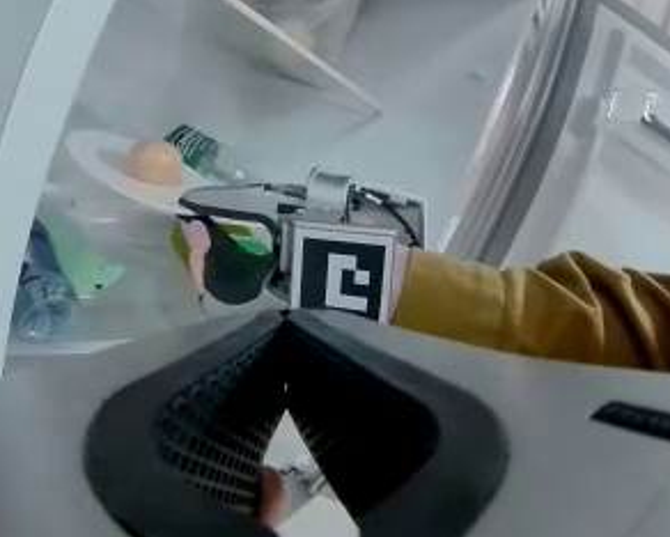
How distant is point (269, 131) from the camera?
22.85 inches

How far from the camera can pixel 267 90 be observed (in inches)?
22.85

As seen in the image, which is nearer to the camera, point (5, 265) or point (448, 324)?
point (5, 265)

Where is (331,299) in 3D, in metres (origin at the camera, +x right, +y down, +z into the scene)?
(-0.002, 0.016, 0.188)

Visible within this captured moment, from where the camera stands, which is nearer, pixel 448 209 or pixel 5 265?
pixel 5 265

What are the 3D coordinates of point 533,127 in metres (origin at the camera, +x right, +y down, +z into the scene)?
(0.241, -0.150, 0.365)

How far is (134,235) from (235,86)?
33.1 cm

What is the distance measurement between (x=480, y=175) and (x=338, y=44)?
0.285 m

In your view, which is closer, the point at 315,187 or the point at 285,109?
the point at 315,187

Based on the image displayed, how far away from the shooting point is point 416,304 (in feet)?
0.722

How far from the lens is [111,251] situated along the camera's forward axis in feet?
1.751

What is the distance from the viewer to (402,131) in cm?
44.9

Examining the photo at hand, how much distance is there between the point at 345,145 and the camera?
19.66 inches

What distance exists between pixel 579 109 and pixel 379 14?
0.326 m

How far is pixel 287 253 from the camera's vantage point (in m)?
0.199

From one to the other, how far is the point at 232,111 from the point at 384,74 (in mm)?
300

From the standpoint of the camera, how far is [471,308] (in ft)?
0.720

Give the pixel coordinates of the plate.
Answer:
(97, 168)
